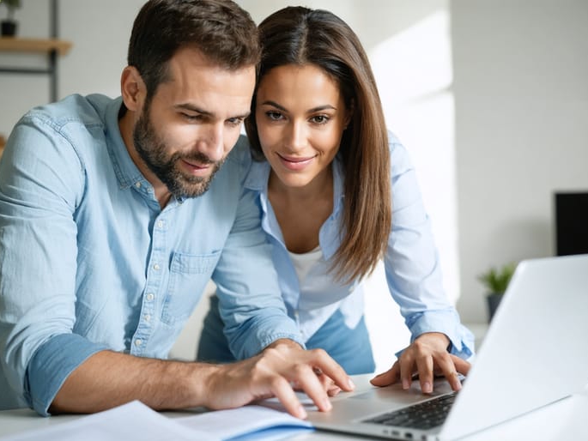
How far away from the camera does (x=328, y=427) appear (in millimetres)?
897

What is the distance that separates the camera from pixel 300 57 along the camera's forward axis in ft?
4.84

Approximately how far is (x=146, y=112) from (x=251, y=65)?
20cm

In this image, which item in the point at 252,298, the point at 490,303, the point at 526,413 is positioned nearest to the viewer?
the point at 526,413

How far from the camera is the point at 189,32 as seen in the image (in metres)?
1.25

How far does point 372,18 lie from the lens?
3.79 meters

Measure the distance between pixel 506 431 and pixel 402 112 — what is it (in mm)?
3045

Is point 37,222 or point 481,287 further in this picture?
point 481,287

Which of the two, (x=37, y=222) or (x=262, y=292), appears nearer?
(x=37, y=222)

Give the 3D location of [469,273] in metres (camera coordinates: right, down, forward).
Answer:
(0.90, 0.27, 3.90)

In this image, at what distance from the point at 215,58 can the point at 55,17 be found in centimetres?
259

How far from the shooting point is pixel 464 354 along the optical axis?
4.94 ft

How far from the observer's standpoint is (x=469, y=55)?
390 centimetres

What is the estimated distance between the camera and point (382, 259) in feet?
5.44

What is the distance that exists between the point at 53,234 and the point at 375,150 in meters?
0.70

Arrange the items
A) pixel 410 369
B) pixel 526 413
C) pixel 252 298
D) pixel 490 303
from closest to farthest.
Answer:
pixel 526 413
pixel 410 369
pixel 252 298
pixel 490 303

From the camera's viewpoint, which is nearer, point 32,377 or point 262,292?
point 32,377

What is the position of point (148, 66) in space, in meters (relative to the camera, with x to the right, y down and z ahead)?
(-0.25, -0.27, 1.31)

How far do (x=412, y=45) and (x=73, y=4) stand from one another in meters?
1.66

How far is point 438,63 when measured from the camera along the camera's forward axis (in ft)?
12.7

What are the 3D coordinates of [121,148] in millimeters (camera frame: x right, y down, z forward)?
(-310, -130, 1359)

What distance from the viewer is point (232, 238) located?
1.49 meters

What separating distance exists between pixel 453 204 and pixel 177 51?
2.82 m
